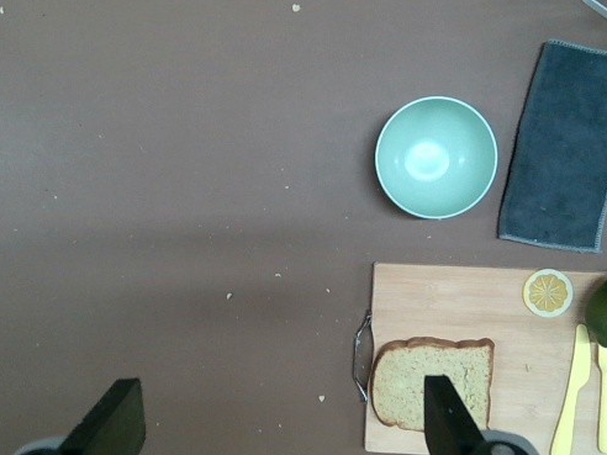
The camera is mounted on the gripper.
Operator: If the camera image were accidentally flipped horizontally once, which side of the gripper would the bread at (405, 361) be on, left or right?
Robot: left
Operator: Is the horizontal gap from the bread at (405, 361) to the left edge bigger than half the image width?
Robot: yes
